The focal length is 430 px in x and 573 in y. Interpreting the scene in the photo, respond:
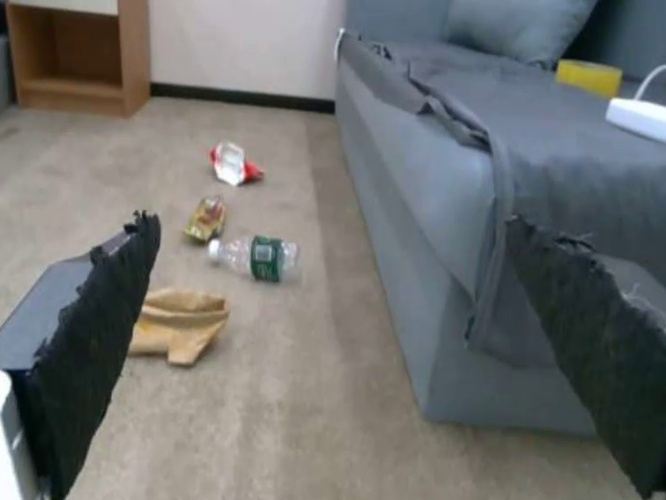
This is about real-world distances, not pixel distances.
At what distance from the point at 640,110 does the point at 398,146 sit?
1.142 ft

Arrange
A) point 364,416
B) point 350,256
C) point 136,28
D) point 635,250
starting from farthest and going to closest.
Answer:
1. point 136,28
2. point 350,256
3. point 364,416
4. point 635,250

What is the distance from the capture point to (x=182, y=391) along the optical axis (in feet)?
1.962

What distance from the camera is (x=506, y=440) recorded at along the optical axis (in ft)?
2.029

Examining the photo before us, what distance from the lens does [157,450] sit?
519 mm

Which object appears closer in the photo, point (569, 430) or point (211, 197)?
point (569, 430)

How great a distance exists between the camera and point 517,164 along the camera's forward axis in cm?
45.5

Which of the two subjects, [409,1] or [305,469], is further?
[409,1]

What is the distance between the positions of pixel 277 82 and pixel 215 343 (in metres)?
1.380

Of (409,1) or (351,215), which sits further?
(409,1)

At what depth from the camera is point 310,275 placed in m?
0.878

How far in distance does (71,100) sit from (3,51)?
0.239 meters

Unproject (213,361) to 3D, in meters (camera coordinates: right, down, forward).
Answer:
(-0.184, 0.129, 0.649)

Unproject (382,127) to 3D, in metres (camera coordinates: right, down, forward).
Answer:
(0.095, -0.179, 0.838)

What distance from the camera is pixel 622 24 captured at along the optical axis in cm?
112.8

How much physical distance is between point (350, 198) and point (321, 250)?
0.910ft

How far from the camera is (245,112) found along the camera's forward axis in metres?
1.795

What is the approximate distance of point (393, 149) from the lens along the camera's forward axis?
0.749 meters

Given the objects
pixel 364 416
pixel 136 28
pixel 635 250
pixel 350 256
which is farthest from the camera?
pixel 136 28

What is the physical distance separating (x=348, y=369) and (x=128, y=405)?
322 mm

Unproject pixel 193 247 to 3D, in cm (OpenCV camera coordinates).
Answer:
(-30.0, -0.4, 89.9)

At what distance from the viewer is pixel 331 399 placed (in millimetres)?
627

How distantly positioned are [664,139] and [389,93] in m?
0.412
